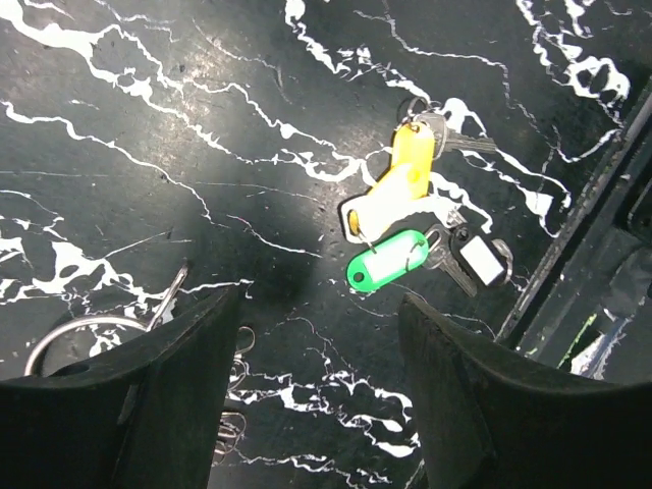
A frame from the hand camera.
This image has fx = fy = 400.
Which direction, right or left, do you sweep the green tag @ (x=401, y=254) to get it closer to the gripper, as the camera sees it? Left
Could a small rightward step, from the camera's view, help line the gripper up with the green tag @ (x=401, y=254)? Yes
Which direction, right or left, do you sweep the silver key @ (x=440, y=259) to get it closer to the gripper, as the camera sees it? Left
